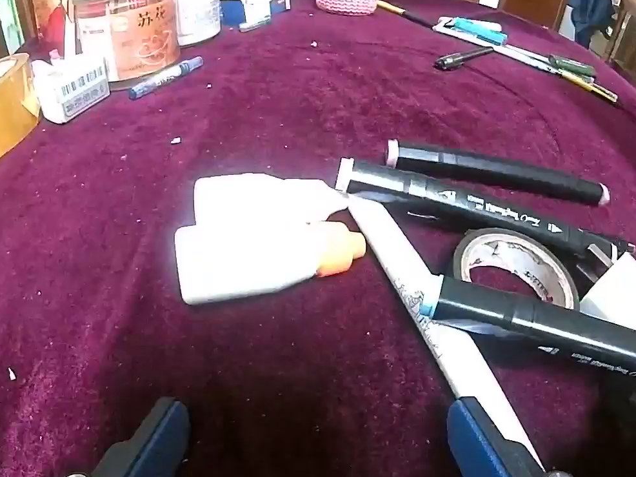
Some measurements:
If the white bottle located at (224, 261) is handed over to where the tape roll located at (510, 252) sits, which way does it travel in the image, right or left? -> right
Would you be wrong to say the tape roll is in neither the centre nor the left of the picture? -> no
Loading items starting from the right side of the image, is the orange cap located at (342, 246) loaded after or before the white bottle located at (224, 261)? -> before
